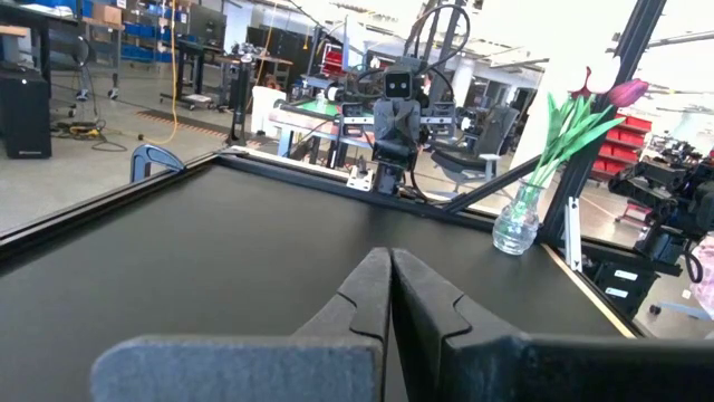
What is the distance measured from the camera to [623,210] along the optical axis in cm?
491.6

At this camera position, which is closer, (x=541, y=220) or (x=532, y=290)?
(x=532, y=290)

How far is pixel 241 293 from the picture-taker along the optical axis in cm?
37.9

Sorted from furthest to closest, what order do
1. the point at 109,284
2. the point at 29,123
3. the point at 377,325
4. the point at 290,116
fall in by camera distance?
the point at 29,123
the point at 290,116
the point at 109,284
the point at 377,325

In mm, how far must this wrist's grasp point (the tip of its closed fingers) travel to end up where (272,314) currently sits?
282

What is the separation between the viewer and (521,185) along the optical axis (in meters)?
0.640

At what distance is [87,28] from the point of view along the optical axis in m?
4.111

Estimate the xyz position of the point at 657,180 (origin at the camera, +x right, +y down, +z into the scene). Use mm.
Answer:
(620, -49, 743)

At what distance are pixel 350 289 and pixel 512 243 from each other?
63.5 centimetres

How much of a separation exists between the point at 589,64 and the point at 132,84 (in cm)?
652.6

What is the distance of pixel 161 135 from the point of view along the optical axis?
390.9 centimetres

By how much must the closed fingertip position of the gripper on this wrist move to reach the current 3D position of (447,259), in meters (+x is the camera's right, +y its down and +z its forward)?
(0.130, 0.068, 0.461)

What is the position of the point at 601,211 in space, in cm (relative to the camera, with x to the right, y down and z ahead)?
(317.9, 9.7, 469.8)

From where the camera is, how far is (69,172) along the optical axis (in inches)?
102.18

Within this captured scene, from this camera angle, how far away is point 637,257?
2.427 ft

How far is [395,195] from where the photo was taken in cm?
76.5

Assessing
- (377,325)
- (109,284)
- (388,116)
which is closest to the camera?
(377,325)

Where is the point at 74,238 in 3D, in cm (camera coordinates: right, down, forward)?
(-31.9, 3.8, 40.1)

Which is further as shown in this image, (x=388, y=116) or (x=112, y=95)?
(x=112, y=95)

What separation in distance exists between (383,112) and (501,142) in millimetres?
2814

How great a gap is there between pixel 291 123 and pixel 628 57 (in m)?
1.451

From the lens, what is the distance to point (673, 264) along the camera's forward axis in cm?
74.2

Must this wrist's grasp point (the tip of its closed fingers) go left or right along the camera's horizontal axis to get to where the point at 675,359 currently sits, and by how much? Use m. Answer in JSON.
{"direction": "right", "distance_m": 0.021}

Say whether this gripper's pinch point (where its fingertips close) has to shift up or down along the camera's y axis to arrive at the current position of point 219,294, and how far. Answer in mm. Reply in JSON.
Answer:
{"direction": "down", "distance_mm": 73}

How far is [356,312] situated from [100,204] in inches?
20.24

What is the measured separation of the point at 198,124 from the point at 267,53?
1267 millimetres

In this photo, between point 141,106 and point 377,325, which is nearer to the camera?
point 377,325
